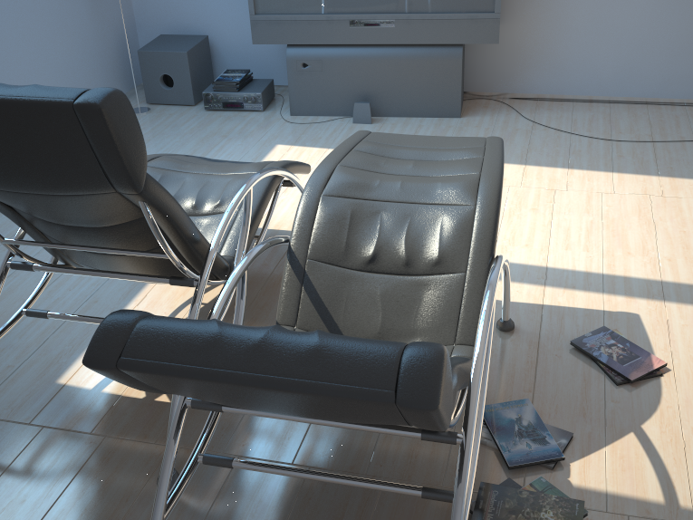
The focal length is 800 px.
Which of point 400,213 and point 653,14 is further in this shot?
point 653,14

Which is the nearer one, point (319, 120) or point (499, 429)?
point (499, 429)

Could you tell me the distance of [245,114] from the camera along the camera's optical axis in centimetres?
586

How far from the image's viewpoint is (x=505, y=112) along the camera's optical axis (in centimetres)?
563

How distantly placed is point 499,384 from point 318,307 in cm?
77

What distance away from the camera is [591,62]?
564 cm

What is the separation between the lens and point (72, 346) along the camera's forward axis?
3318 mm

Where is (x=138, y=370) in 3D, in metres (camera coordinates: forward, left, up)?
(1.61, 0.42, -0.22)

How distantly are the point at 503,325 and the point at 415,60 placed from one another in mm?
2742

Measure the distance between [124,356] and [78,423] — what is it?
55.4 inches

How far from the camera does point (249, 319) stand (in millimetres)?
3437

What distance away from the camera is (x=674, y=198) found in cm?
429

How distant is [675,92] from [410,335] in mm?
3872

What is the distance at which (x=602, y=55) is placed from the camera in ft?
18.4

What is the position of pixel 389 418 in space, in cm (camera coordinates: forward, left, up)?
(164, -9, -33)

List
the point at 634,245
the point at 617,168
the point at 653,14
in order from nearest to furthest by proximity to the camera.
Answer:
1. the point at 634,245
2. the point at 617,168
3. the point at 653,14

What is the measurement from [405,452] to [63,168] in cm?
139

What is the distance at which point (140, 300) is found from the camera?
3.62 meters

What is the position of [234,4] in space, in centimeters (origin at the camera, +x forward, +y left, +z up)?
(611, 84, 192)

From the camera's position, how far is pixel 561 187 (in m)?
4.49

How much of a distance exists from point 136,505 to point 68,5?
411cm

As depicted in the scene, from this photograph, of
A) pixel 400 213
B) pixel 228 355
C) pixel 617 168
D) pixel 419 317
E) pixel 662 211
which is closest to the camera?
pixel 228 355

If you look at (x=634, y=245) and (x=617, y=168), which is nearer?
(x=634, y=245)
